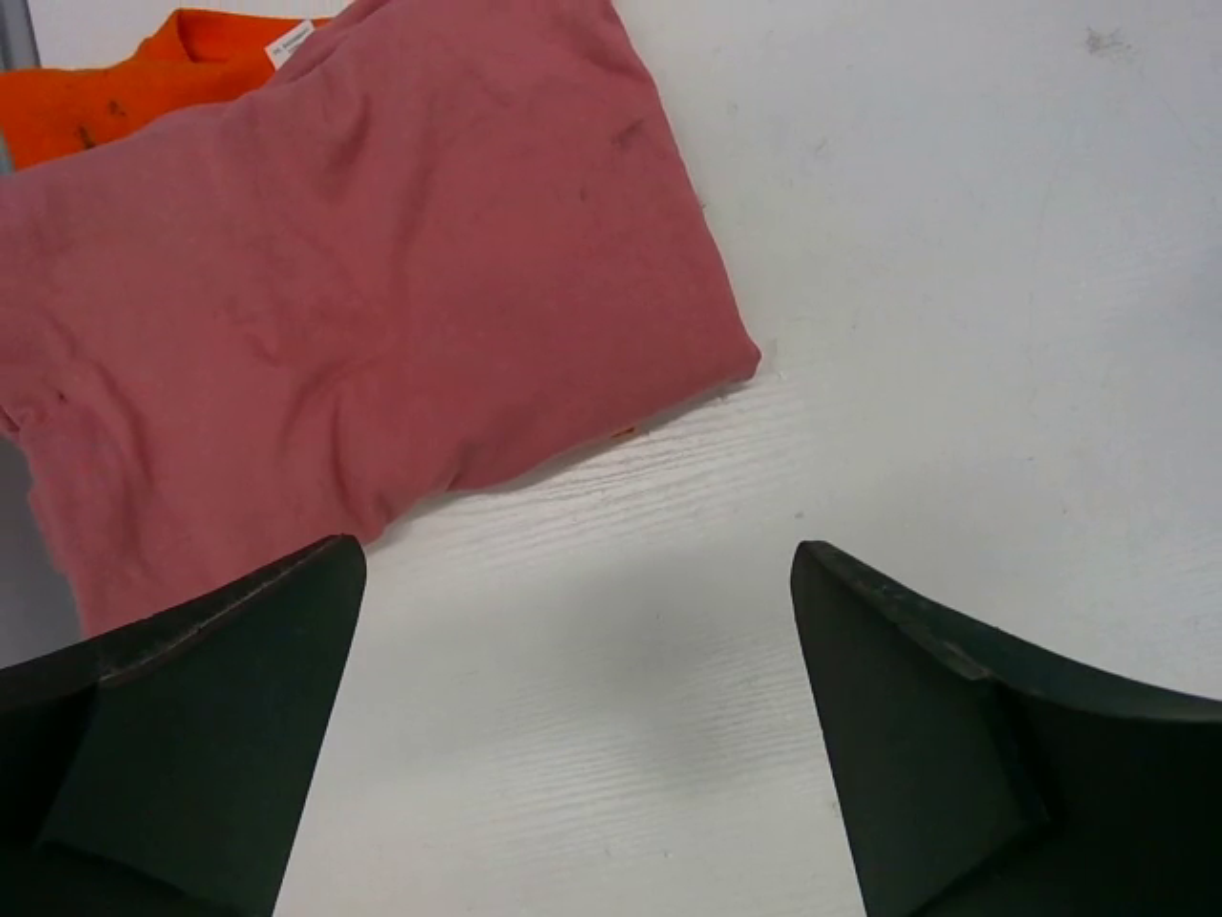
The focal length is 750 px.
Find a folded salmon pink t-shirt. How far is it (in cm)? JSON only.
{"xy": [363, 287], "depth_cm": 31.2}
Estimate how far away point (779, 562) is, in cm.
32.3
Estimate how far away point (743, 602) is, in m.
0.323
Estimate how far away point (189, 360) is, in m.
0.297
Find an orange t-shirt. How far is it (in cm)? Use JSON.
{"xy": [170, 79], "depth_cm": 32.1}
